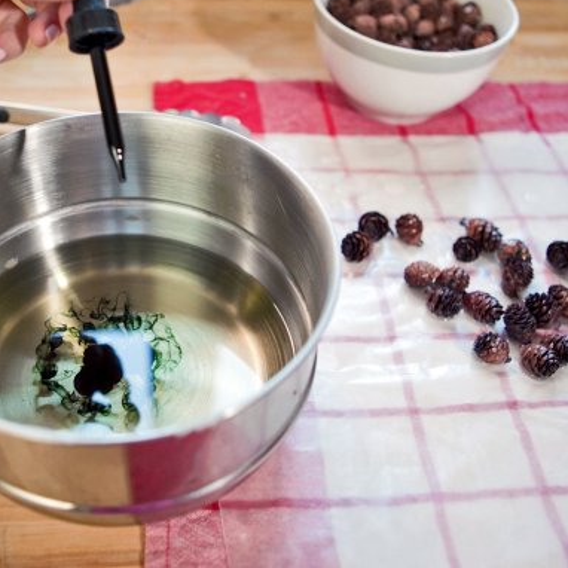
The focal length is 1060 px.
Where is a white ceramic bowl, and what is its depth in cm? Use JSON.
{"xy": [399, 66], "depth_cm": 69.5}
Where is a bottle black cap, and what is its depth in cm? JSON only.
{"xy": [92, 20], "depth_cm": 52.7}
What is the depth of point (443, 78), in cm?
69.6
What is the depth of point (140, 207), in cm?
63.7
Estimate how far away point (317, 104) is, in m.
0.76
